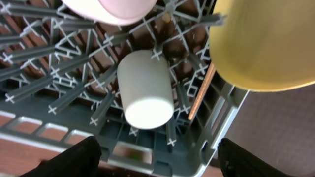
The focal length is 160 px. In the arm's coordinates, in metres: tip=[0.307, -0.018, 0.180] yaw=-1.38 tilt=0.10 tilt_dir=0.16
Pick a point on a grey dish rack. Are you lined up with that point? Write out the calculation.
Grey dish rack: pixel (49, 93)
Going straight down, the gripper lands at: (157, 95)
Gap right in the picture ≈ -0.197 m
Gap up in the picture ≈ -0.045 m
Picture right, in the arm's axes = (cos(yaw), sin(yaw)) = (cos(-1.38), sin(-1.38)) = (0.190, -0.982)
Picture up, in the arm's axes = (-sin(yaw), cos(yaw)) = (0.982, 0.190)
Move = gap right · picture right + gap up · picture up = -0.197 · (0.190, -0.982) + (-0.045) · (0.982, 0.190) = (-0.082, 0.185) m
New position = tip + move = (0.307, -0.018) + (-0.082, 0.185) = (0.225, 0.167) m
Distance to move = √((-0.082)² + 0.185²) = 0.202 m
Lined up (within 0.02 m)? 0.202 ≥ 0.02, so no
